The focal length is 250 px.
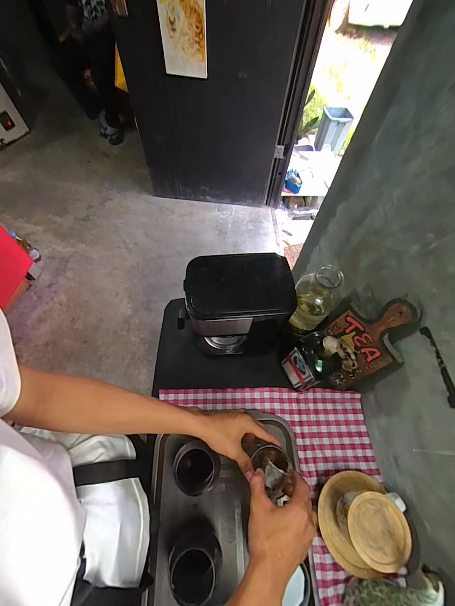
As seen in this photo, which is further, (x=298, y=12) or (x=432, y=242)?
(x=298, y=12)

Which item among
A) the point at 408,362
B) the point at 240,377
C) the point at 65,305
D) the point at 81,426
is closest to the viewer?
the point at 81,426

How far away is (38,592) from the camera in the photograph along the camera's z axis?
0.241 meters

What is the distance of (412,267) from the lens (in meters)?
0.444

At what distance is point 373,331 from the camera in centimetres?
48.8

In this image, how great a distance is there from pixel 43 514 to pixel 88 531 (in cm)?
9.8

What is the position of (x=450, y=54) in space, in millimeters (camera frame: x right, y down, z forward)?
(323, -362, 367)

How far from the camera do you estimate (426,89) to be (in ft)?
1.326

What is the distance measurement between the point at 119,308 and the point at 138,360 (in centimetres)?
32.4

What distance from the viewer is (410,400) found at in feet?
1.494

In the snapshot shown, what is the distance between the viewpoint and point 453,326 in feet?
1.206

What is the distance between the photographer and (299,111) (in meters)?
1.870

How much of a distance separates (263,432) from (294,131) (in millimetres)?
2283

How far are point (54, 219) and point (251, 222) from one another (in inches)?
50.21

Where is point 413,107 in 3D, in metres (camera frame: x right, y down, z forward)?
(0.319, -0.335, 0.432)

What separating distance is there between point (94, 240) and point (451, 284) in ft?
5.667

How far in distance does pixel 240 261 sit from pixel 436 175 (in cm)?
33.3

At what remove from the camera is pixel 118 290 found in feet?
4.864

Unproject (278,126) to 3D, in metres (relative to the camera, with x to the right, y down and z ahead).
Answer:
(0.392, -1.352, 1.934)

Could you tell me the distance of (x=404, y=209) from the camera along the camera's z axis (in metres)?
0.461

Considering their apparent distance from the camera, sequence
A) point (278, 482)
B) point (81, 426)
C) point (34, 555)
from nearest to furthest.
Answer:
point (34, 555) → point (81, 426) → point (278, 482)

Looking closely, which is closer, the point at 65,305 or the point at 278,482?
the point at 278,482

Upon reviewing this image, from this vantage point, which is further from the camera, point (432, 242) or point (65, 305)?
point (65, 305)
